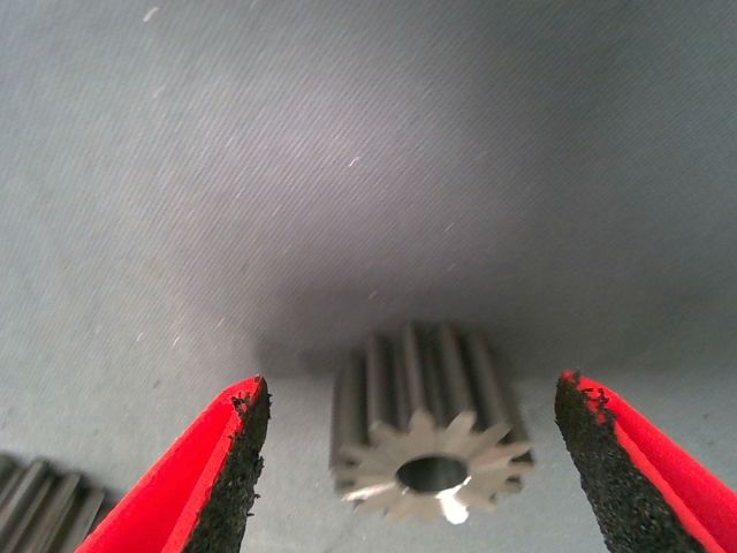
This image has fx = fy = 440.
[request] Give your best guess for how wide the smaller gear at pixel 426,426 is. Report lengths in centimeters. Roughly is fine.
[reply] 4 cm.
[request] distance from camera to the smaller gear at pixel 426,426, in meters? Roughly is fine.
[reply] 0.08 m.
